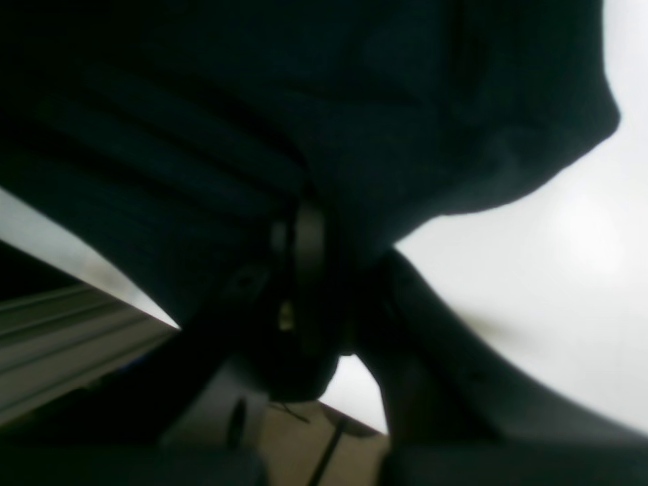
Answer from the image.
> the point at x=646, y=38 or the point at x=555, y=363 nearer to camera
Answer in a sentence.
Measured from the camera, the closer of the point at x=646, y=38 and the point at x=555, y=363 is the point at x=646, y=38.
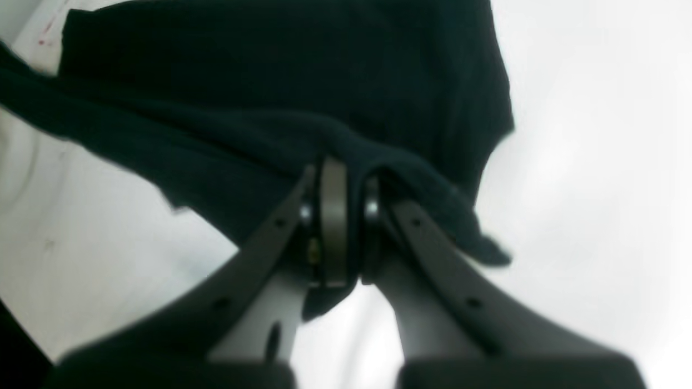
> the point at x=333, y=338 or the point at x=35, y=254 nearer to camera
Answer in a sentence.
Measured from the camera, the closer of the point at x=333, y=338 and the point at x=35, y=254 is the point at x=333, y=338.
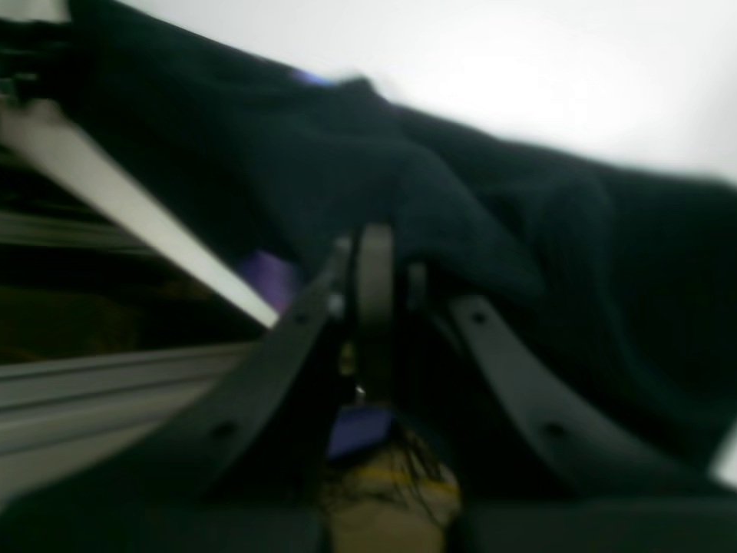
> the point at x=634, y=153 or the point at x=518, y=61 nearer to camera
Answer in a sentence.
Measured from the camera, the closer of the point at x=634, y=153 and the point at x=518, y=61 is the point at x=634, y=153.
